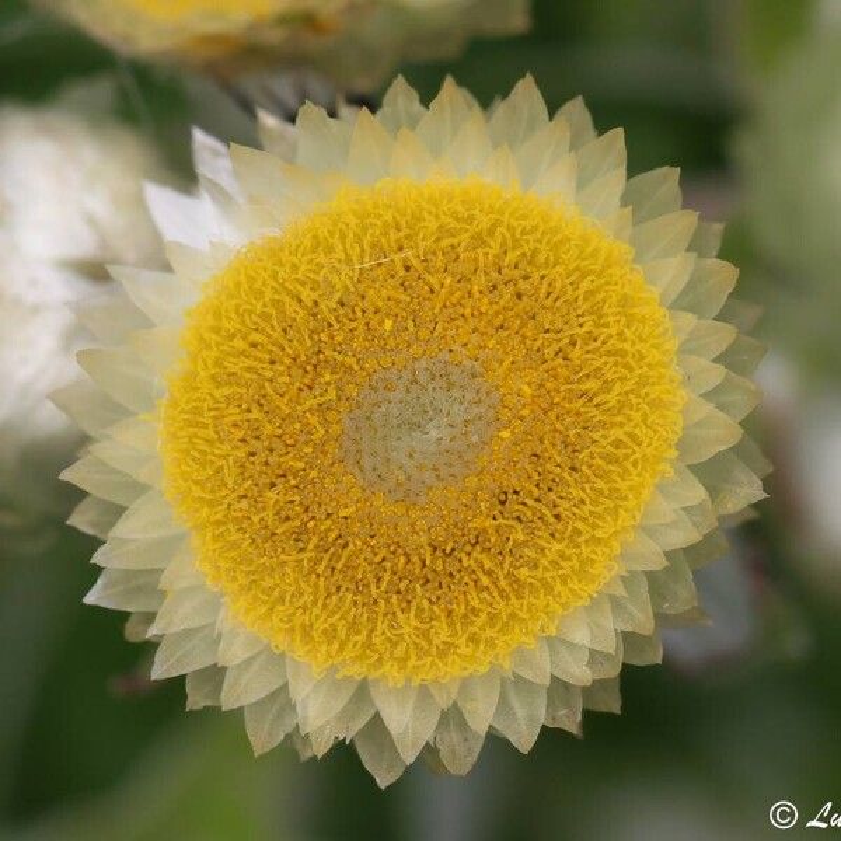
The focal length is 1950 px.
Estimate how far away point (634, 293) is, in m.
0.088
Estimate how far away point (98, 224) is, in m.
0.105
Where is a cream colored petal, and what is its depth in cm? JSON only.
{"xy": [138, 552], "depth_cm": 9.2}
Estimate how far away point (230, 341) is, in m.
0.087
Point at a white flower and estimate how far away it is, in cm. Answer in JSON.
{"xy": [416, 426], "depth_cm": 8.6}
